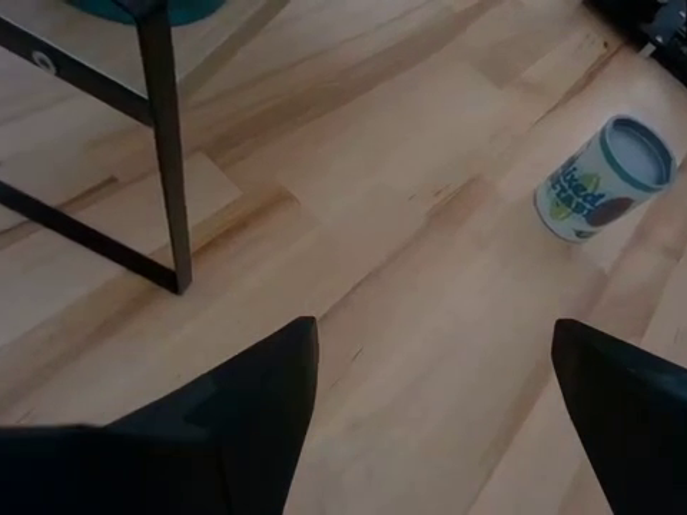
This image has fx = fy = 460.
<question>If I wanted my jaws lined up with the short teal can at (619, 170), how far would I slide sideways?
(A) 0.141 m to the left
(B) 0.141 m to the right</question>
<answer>(B)</answer>
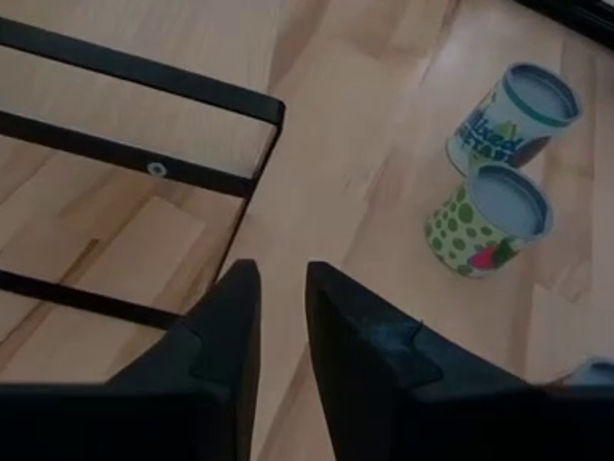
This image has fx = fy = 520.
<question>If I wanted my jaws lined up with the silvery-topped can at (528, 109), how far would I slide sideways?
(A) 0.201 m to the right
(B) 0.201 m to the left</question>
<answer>(A)</answer>
